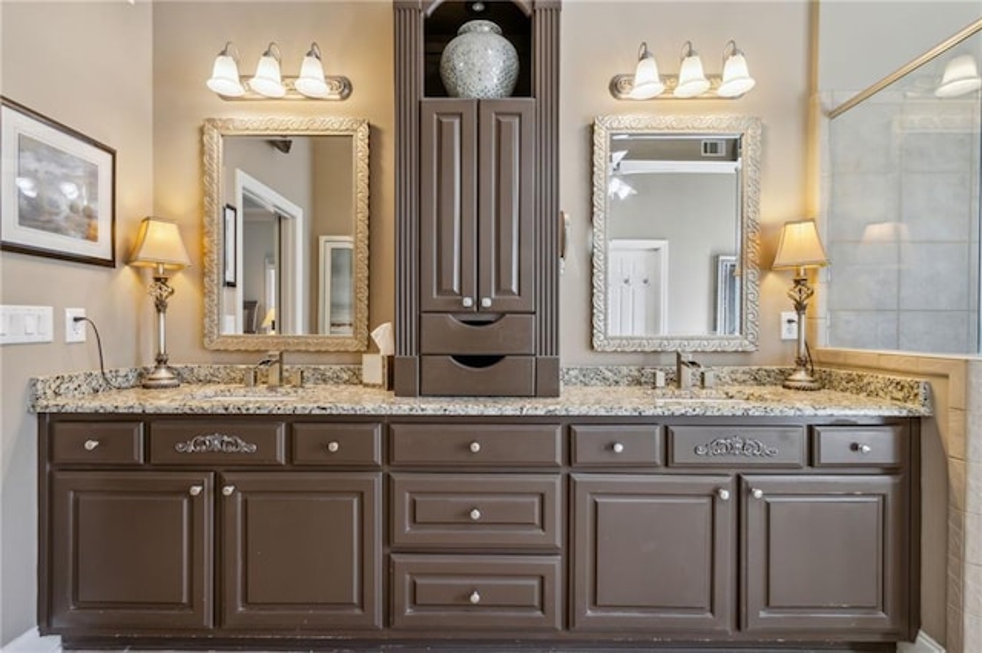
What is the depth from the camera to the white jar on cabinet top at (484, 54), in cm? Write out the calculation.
Edges: (439, 62), (519, 62)
Real size parallel to the image plane: about 30.6 cm
Apparent size = 519 - 439 = 80 px
Focal length: about 500 px
Distance from the camera = focal length * real size / apparent size = 500 * 30.6 / 80 = 191.2 cm
